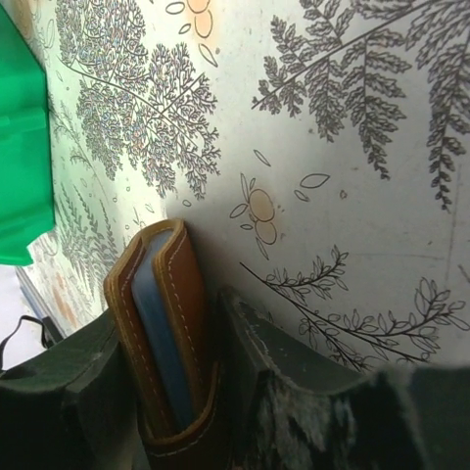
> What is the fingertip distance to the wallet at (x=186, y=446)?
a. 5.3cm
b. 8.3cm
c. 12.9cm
a
